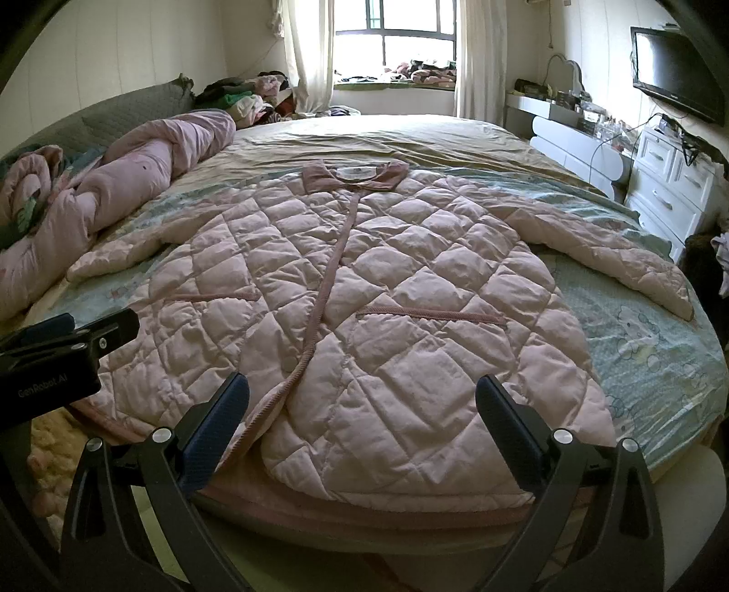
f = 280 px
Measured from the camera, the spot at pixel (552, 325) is 218 mm away.
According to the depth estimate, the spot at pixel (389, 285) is 293 mm from the camera.
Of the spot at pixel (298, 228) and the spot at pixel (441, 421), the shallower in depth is the spot at pixel (441, 421).
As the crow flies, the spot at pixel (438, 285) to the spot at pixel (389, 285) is 51 mm.
